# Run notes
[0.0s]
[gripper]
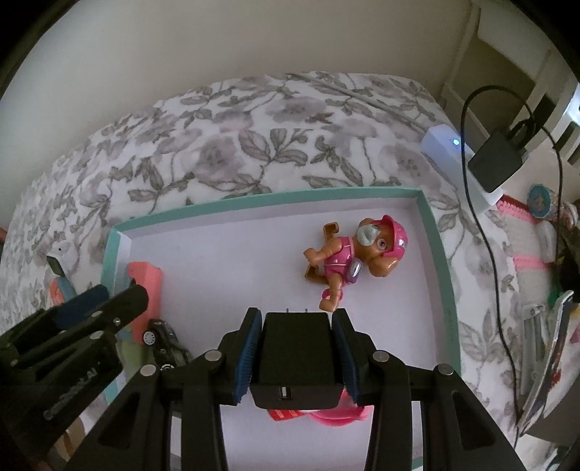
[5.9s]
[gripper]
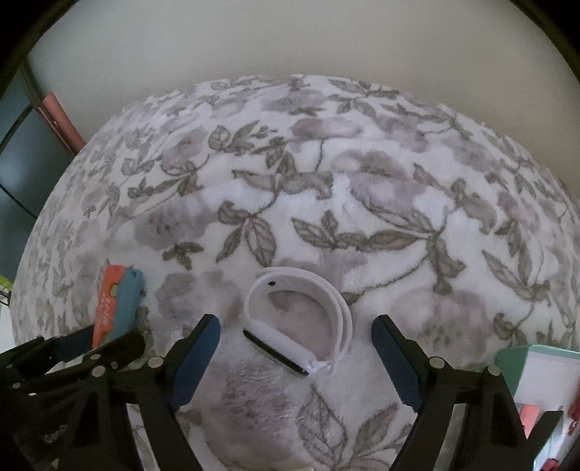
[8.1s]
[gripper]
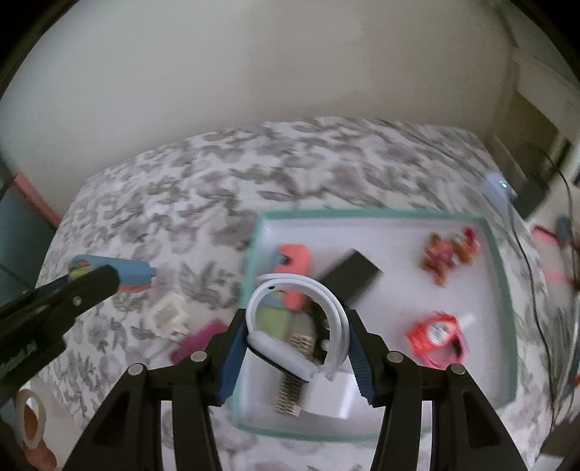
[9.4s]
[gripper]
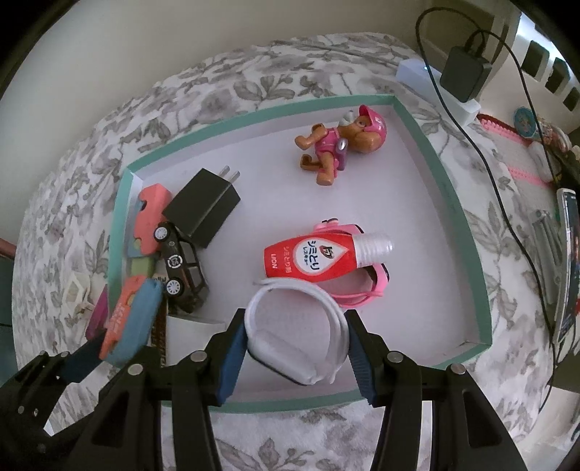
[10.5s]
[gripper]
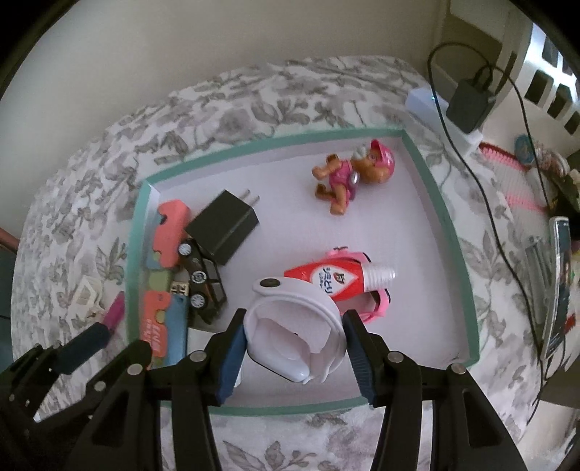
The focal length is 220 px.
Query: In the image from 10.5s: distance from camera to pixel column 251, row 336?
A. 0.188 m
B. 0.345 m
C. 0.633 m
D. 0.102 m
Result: D
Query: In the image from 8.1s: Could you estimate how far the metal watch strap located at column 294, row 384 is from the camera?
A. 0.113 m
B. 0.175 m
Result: B
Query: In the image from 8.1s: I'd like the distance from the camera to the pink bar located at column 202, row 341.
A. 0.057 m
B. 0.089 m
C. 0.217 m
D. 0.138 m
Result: C
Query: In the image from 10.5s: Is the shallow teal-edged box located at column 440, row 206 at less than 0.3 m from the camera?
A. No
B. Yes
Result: B
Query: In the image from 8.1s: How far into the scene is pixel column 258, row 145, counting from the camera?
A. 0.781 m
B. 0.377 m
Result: B
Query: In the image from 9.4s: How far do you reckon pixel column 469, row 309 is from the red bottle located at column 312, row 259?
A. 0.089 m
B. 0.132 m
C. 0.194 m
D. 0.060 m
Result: B
